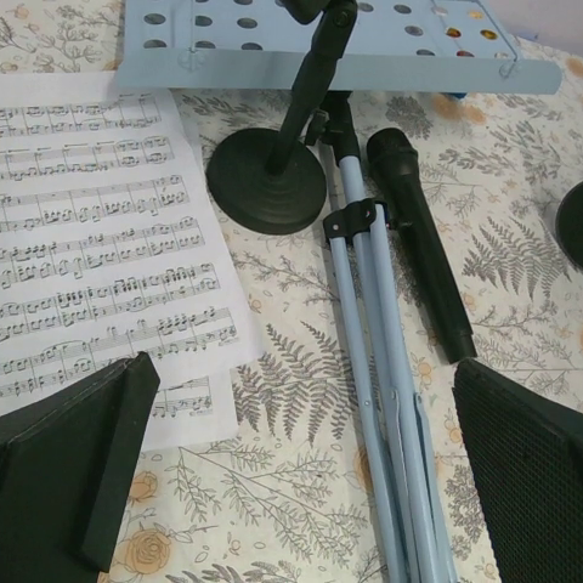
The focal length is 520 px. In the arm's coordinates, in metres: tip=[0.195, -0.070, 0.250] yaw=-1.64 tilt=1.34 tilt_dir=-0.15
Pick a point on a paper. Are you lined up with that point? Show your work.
Paper: at (80, 272)
Where the gripper would land, going straight down: (189, 470)
Error right in the picture ≈ -0.095 m
Error up in the picture ≈ 0.137 m
Picture right, in the arm's axes = (cos(yaw), sin(yaw)) = (cos(-1.64), sin(-1.64)) = (-0.069, -0.998)
Picture up, in the arm's axes = (-sin(yaw), cos(yaw)) = (0.998, -0.069)
Move = error right × picture right + error up × picture up = -0.095 × (-0.069, -0.998) + 0.137 × (0.998, -0.069) = (0.143, 0.085) m
Goal = tip + move = (0.195, -0.070) + (0.143, 0.085) = (0.338, 0.015) m
Distance to move = √(0.143² + 0.085²) = 0.166 m
Lined up (within 0.02 m)? 0.166 ≥ 0.02, so no
